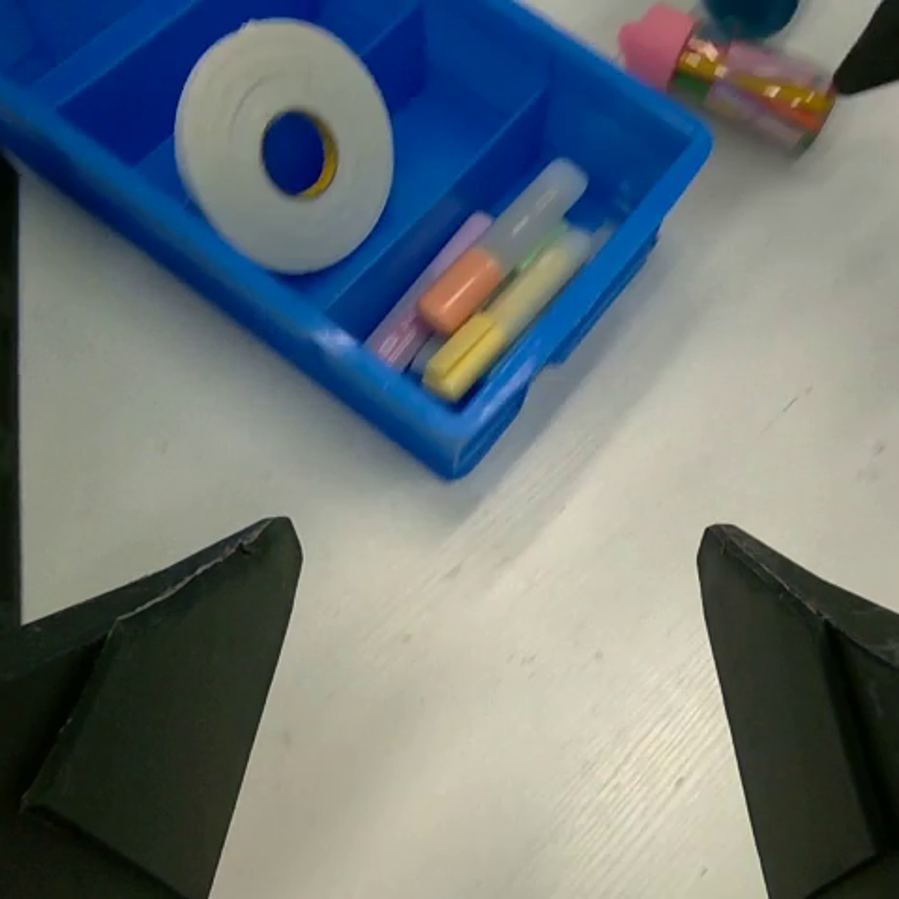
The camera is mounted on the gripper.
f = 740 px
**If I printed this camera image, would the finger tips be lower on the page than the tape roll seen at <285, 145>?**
yes

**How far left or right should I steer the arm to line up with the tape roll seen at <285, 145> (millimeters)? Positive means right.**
-110

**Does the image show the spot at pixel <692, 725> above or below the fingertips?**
below

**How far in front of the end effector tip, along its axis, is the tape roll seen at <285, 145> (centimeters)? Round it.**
26

